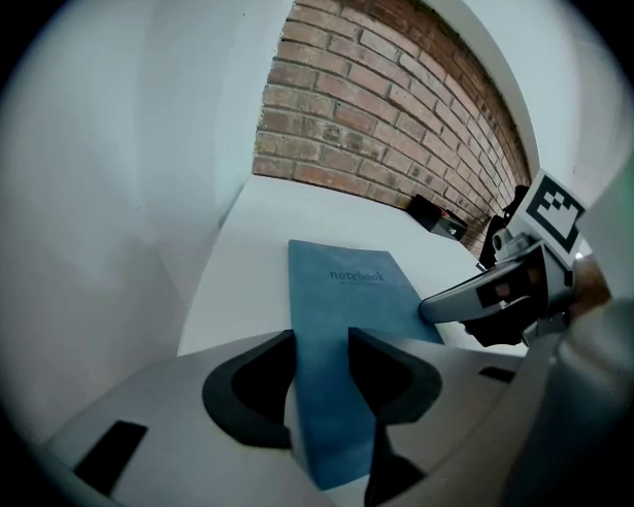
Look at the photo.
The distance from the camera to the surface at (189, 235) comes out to 159 mm.
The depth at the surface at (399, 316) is 140 mm.
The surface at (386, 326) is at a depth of 132 mm.
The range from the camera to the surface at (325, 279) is 150 mm.
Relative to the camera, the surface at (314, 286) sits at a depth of 143 mm.
